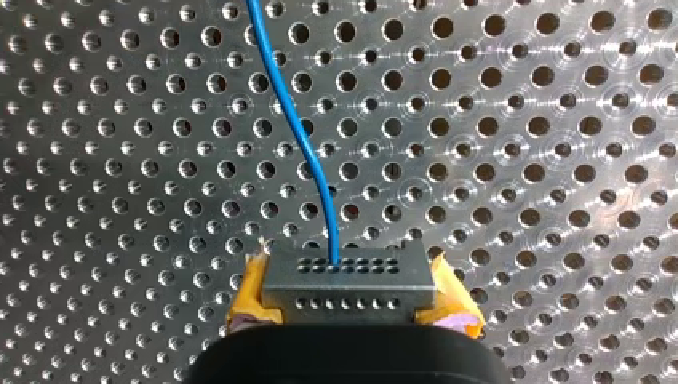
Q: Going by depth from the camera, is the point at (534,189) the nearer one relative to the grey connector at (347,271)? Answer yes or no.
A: No
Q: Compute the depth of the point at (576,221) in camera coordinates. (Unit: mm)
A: That's 213mm.
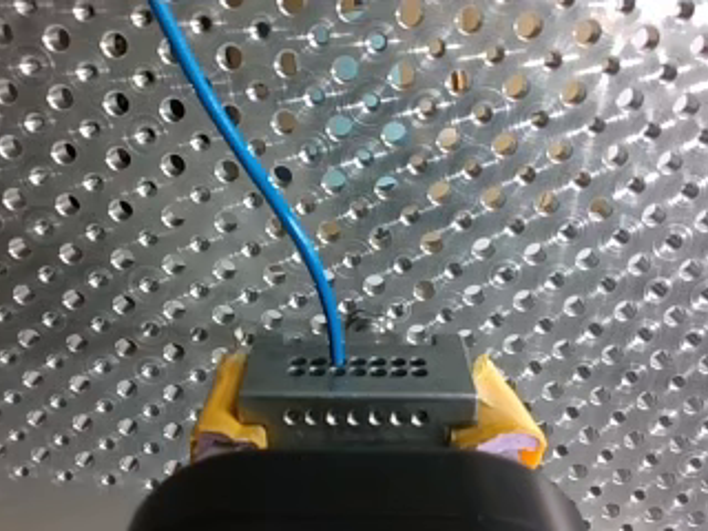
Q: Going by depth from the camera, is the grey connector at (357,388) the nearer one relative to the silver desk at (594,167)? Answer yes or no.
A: Yes
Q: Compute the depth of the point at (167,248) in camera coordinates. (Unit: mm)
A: That's 262mm.
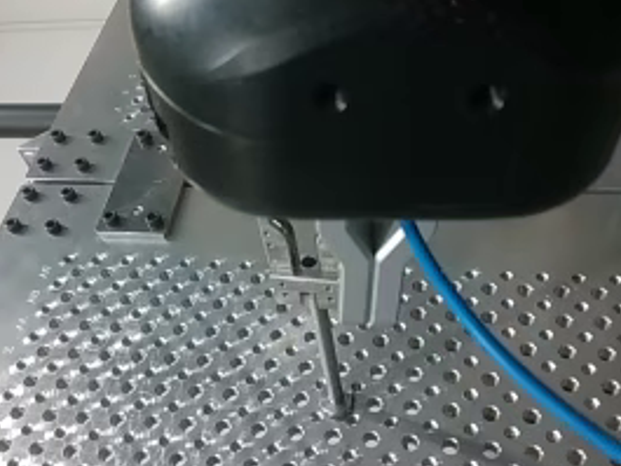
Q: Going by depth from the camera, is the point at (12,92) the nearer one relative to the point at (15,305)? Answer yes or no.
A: No
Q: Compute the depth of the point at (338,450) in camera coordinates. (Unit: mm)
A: That's 361mm.
